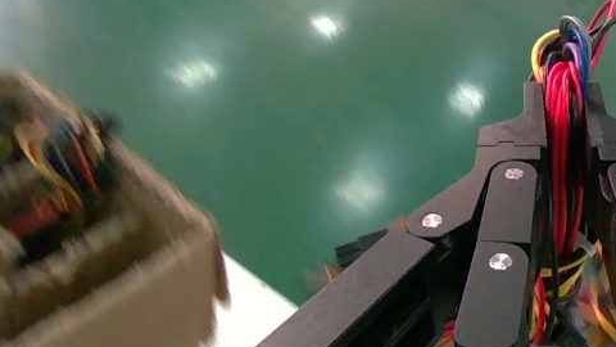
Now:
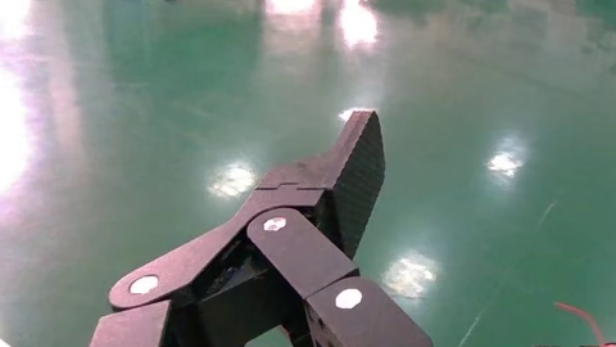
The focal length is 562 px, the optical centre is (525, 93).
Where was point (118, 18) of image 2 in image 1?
out of view
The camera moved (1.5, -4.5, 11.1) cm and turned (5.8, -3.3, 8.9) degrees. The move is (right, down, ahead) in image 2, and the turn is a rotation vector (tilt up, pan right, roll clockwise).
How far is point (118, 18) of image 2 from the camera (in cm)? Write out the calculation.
Match in image 1: out of view, so can't triangulate
Depth by eye ≈ 265.4 cm
